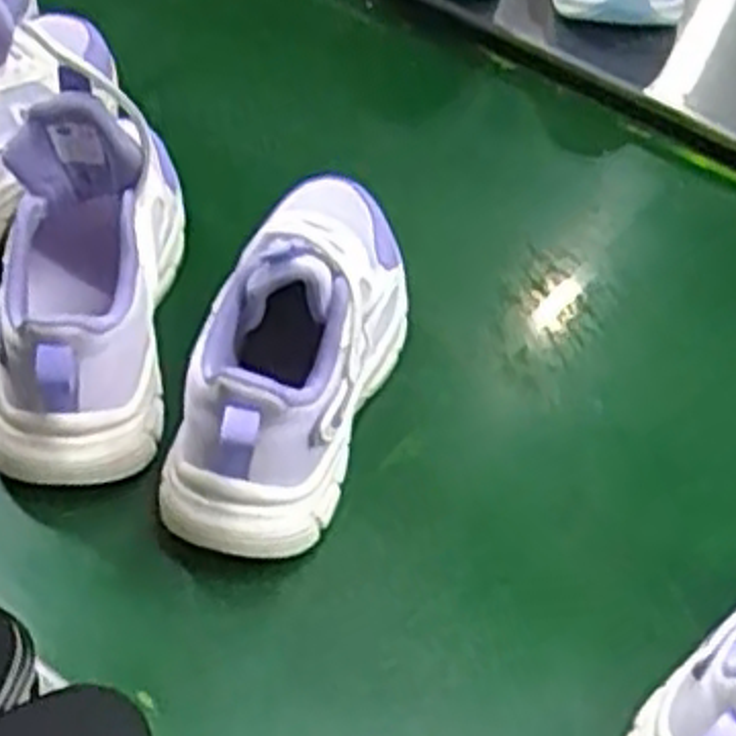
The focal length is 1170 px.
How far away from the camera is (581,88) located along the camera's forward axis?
2.731ft

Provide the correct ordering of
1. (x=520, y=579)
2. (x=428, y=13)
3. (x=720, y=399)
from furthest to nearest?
(x=428, y=13), (x=720, y=399), (x=520, y=579)

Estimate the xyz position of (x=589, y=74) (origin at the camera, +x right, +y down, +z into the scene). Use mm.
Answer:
(160, -211, 825)

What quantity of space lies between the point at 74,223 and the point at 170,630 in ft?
0.718

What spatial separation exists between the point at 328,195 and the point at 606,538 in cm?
24.2

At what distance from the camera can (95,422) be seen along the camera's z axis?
1.817ft

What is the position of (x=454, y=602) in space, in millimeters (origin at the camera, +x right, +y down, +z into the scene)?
(42, 112, 562)

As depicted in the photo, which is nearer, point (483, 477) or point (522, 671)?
point (522, 671)

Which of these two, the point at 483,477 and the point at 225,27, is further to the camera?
the point at 225,27

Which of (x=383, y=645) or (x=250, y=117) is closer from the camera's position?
(x=383, y=645)

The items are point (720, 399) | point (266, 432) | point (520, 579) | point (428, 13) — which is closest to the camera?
point (266, 432)

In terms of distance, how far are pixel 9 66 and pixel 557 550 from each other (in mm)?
401

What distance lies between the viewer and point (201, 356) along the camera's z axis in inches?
20.91

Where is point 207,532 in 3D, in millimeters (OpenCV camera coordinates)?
(-74, 76, 545)

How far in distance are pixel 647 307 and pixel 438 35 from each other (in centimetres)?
26.4

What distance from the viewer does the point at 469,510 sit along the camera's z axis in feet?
1.969

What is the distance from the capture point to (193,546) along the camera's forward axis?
557mm

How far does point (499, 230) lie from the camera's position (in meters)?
0.879

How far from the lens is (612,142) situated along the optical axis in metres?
0.833

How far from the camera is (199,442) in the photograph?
536mm

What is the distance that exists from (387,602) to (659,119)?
0.436 meters

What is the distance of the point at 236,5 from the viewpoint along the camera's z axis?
0.883 metres

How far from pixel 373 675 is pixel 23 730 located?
167 mm
